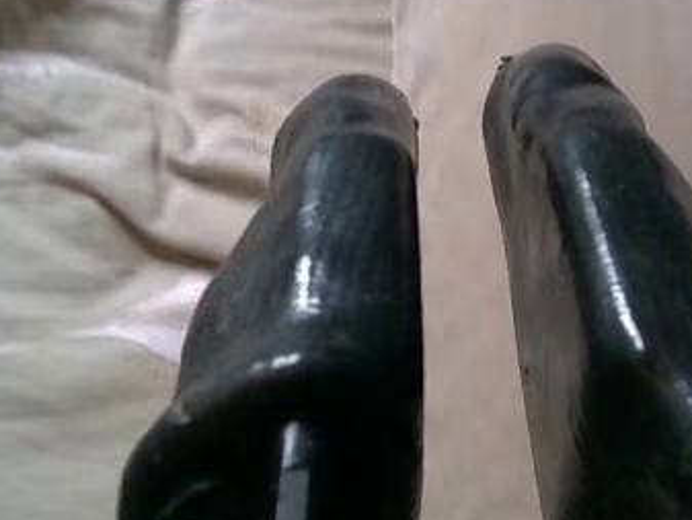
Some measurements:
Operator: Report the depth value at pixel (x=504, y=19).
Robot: roughly 8.4 inches
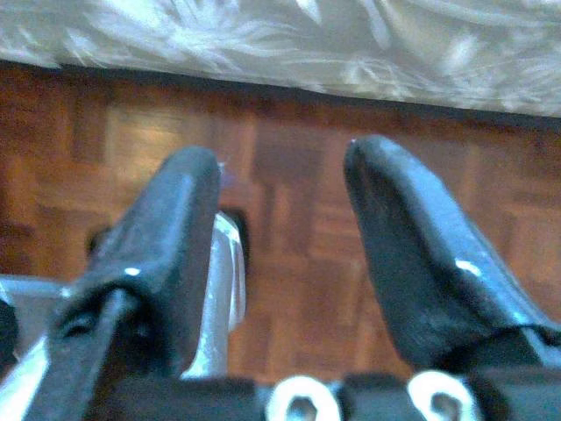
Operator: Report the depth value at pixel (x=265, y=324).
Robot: roughly 29.1 inches
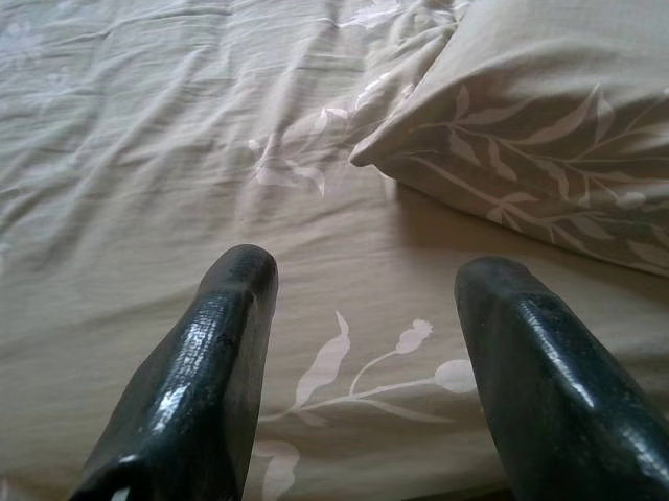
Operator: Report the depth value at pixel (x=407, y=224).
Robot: roughly 13.4 inches
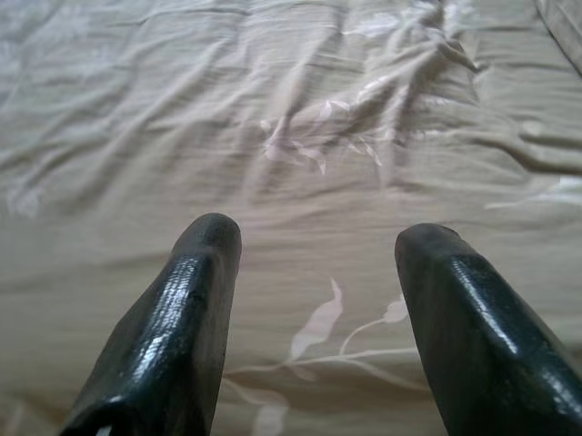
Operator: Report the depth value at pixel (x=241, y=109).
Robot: roughly 15.7 inches
